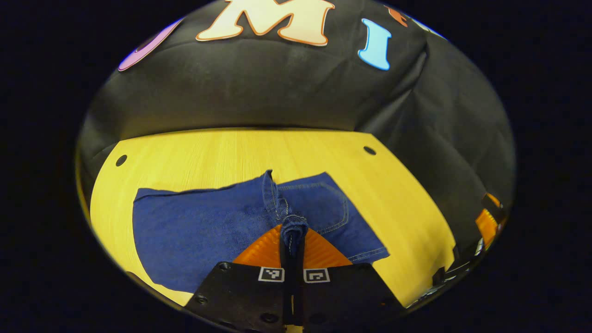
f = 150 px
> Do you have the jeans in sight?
Yes
